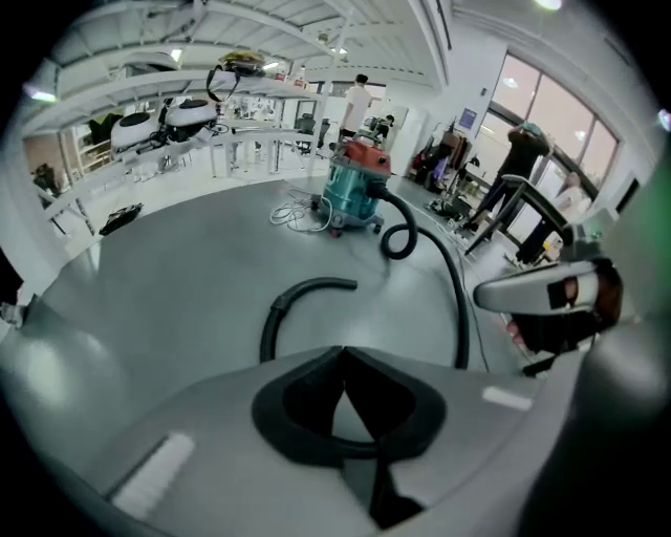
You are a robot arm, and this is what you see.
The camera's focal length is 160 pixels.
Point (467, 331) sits 0.504 m from the camera.
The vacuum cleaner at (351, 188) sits 0.681 m from the camera.
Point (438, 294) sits 0.665 m from the camera.
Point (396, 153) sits 3.089 m from the camera.
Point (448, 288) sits 0.711 m from the camera.
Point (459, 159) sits 2.497 m from the camera.
